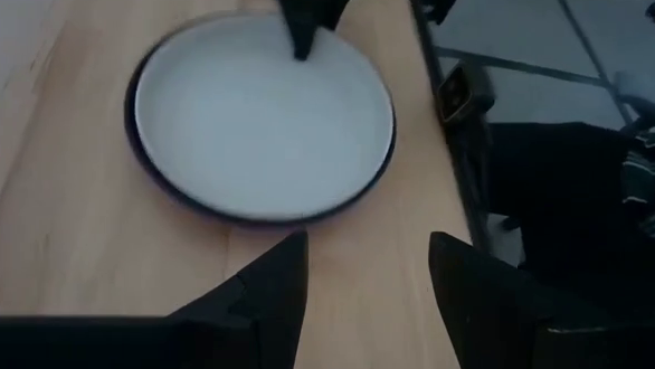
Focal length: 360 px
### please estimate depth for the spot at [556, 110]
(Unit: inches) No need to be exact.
The depth is 73 inches.

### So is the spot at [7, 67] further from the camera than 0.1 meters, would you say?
Yes.

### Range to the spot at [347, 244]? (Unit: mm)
278 millimeters, roughly.

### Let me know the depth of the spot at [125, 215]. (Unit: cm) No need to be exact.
Looks like 24 centimeters.

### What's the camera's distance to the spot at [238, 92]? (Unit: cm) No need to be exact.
29 centimeters or so.

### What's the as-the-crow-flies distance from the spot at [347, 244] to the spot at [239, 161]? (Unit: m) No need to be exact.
Roughly 0.10 meters in a straight line.

